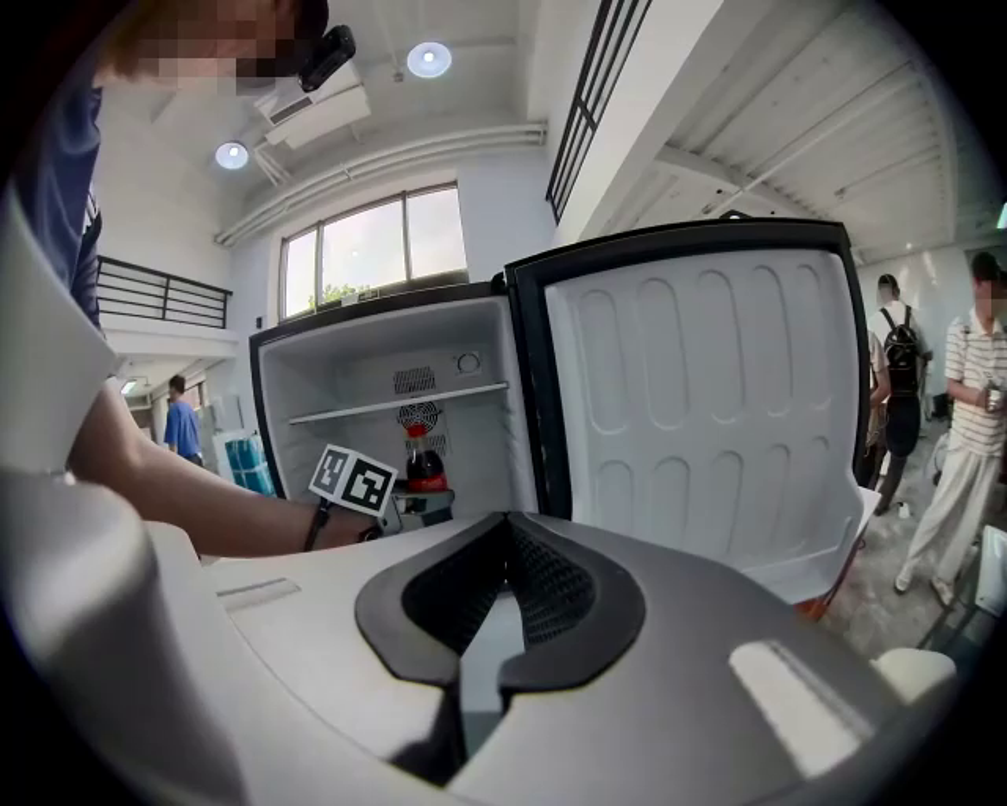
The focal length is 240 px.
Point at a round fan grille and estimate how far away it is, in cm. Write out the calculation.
Pixel: (417, 413)
Opposite edges: (398, 417), (438, 417)
Apparent span = 438 - 398 = 40 px
Physical span ≈ 8.5 cm
Distance from the camera = focal length × physical span / apparent span = 240 × 8.5 / 40 = 51.0 cm
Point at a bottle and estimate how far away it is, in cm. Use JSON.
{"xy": [425, 468], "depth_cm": 35.0}
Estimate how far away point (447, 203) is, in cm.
311.3
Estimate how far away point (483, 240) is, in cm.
293.8
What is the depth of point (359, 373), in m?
0.47
